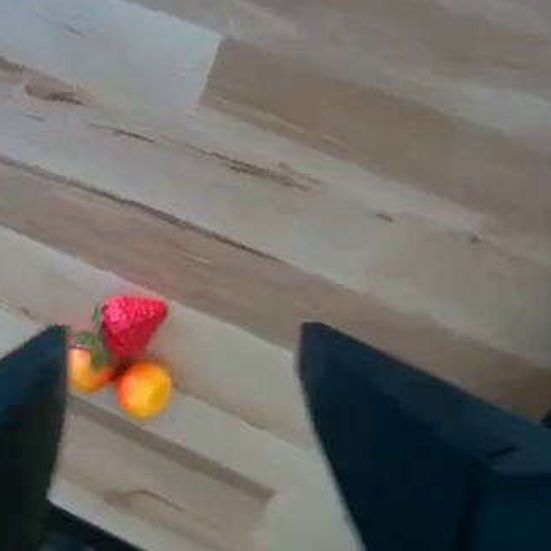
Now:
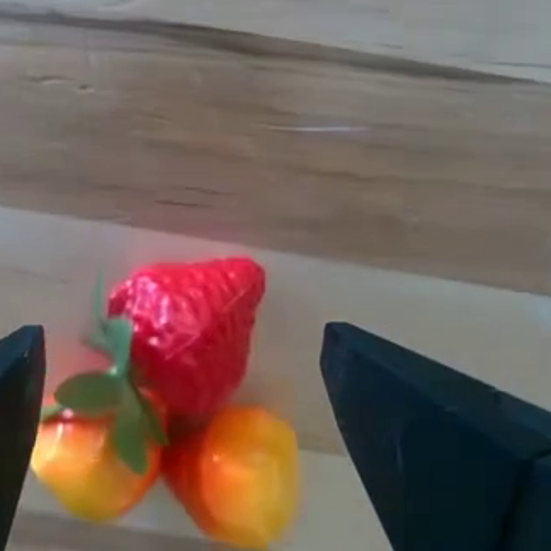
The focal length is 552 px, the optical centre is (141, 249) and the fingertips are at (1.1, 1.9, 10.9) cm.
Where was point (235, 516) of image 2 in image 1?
[131, 401]
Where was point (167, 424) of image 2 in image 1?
[118, 361]
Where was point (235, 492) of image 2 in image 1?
[133, 392]
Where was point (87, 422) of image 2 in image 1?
[82, 349]
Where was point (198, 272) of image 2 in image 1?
[140, 303]
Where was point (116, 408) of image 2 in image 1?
[94, 347]
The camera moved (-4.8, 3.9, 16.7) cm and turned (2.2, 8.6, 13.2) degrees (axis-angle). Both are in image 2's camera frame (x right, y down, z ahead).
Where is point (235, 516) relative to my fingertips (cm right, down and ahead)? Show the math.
Match in image 1: (131, 401)
Lens distortion: small
Without the rotation = (131, 401) rotated by (-2.2, -8.6, -13.2) degrees = (86, 433)
Shift in x = 86 - 235 = -149 px
Pixels from centre = 86 - 141 = -55 px
Depth = (focal length · move right - pixels from centre · move ahead) / shift = (552 · (-4.8) - (-55) · 16.7) / (-149) = (-2649.6 - (-918.5)) / (-149) = -1731.1 / (-149) = 11.6 cm
Right of the camera = (x - centre x) · depth / focal length = (235 - 141) · 11.6 / 552 = 2.0 cm
Down from the camera = (y - centre y) · depth / focal length = (516 - 249) · 11.6 / 552 = 5.6 cm
From the fingertips = (right, down, depth) - fingertips = (2.0, 5.6, 11.6) - (1.1, 1.9, 10.9) = (0.9, 3.7, 0.7) cm
Between the fingers? no
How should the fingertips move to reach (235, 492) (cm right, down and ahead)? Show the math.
Match in image 1: (133, 392)
Lens distortion: small
Without the rotation = (133, 392) rotated by (-2.2, -8.6, -13.2) degrees = (86, 424)
Shift in x = 86 - 235 = -149 px
Pixels from centre = 86 - 141 = -55 px
Depth = (focal length · move right - pixels from centre · move ahead) / shift = (552 · (-4.8) - (-55) · 16.7) / (-149) = (-2649.6 - (-918.5)) / (-149) = -1731.1 / (-149) = 11.6 cm
Right of the camera = (x - centre x) · depth / focal length = (235 - 141) · 11.6 / 552 = 2.0 cm
Down from the camera = (y - centre y) · depth / focal length = (492 - 249) · 11.6 / 552 = 5.1 cm
From the fingertips = (right, down, depth) - fingertips = (2.0, 5.1, 11.6) - (1.1, 1.9, 10.9) = (0.9, 3.2, 0.7) cm
Between the fingers? no
